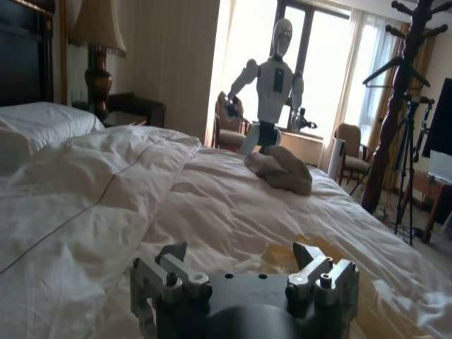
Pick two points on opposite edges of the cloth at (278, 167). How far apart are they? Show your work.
Physical size ≈ 39.6 cm
Edges: (261, 154), (310, 191)
Size in the image = √((310 - 261)² + (191 - 154)²) = 61 px
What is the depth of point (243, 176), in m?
1.321
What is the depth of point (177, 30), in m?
3.268
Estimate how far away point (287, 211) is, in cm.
101.9
